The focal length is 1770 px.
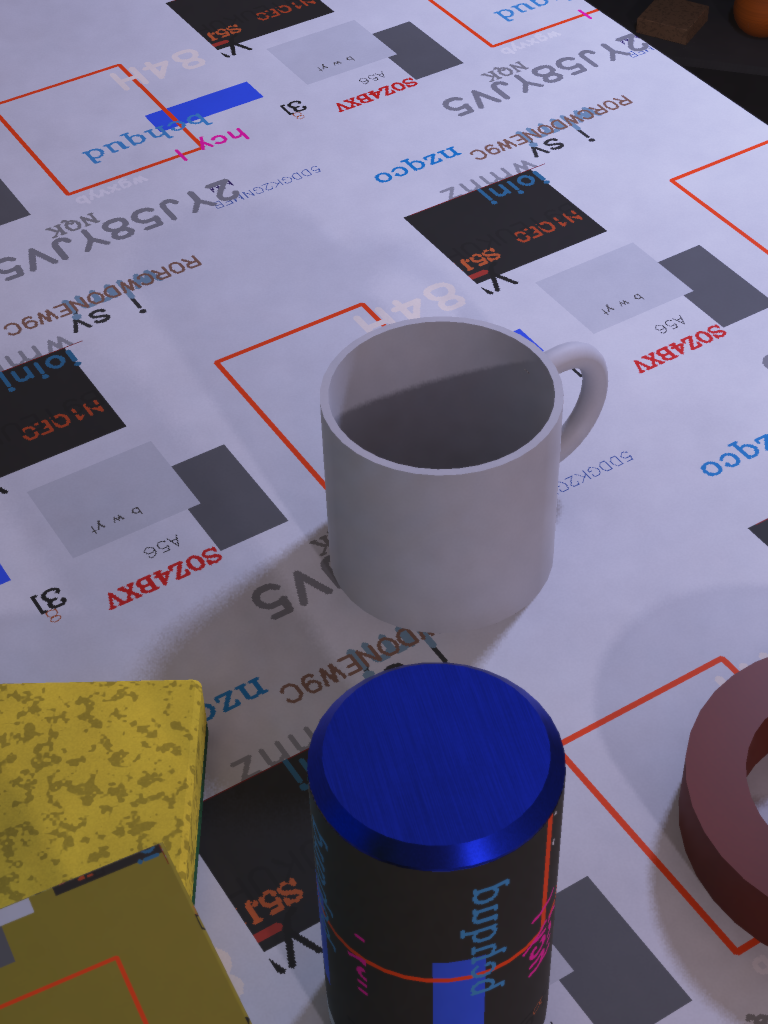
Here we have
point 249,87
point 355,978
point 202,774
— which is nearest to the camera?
point 355,978

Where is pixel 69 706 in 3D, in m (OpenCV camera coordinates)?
(-0.104, 0.064, 0.585)

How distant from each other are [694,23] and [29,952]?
74.75 inches

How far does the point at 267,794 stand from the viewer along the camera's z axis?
591 mm

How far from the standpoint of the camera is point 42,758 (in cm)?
57.0

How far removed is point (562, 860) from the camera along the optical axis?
56.9 cm

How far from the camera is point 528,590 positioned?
2.113 ft

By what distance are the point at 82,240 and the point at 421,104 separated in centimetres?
19.4

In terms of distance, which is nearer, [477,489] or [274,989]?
[274,989]

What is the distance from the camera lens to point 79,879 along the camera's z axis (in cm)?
37.0

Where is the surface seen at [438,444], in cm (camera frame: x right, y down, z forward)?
(2.1, -2.6, 68.6)

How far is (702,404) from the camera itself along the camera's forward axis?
0.73m

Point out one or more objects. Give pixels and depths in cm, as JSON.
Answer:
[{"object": "can", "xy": [436, 847], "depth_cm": 42.8}]

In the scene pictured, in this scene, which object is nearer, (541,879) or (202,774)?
(541,879)

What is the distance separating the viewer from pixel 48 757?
1.870ft

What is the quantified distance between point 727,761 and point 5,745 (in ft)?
0.76

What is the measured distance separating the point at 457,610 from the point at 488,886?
203mm

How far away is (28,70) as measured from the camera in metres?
0.93
